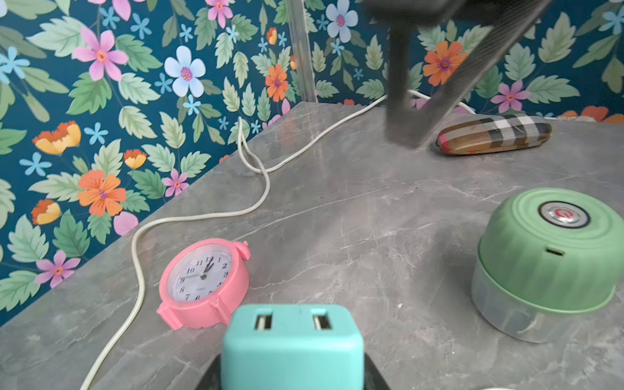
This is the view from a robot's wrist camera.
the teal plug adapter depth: 6.9 centimetres
